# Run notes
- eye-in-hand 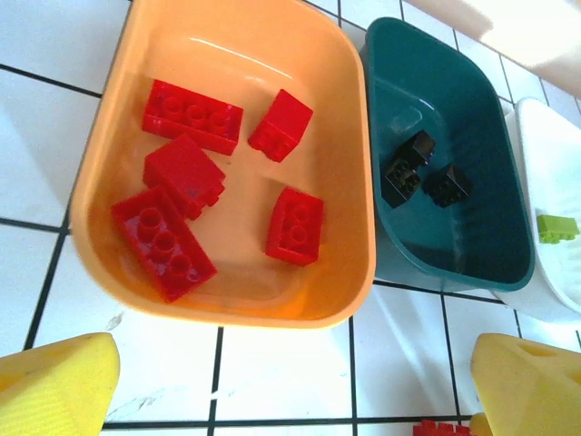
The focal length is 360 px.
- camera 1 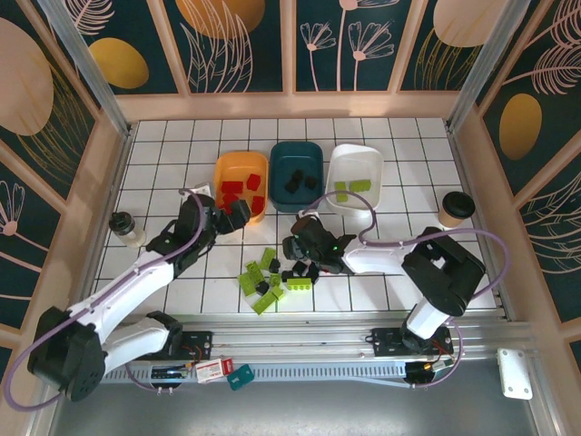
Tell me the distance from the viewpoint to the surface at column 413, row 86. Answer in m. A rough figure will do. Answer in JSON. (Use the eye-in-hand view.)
{"result_m": 0.39}
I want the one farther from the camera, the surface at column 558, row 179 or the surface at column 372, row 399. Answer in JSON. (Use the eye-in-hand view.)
{"result": "surface at column 558, row 179"}
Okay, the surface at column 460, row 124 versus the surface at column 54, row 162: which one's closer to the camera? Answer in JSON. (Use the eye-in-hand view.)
{"result": "surface at column 54, row 162"}
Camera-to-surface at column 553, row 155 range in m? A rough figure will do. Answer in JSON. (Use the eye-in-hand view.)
{"result_m": 0.45}
